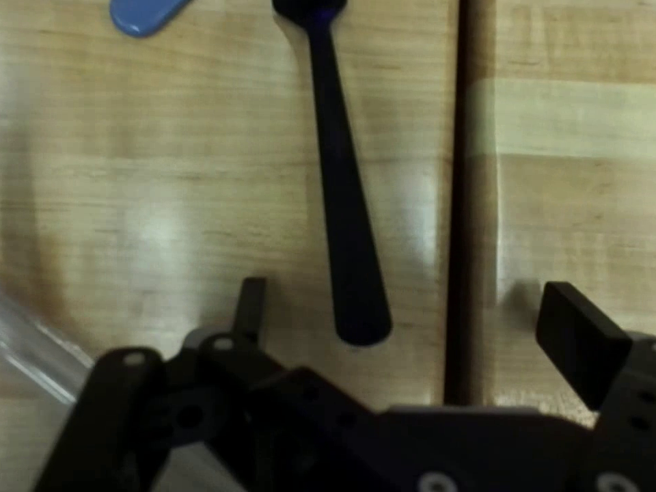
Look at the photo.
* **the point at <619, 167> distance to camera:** 0.175 m
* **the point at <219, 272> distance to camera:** 0.164 m
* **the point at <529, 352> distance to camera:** 0.169 m
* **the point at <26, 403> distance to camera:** 0.158 m
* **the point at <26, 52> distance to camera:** 0.165 m
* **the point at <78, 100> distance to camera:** 0.165 m
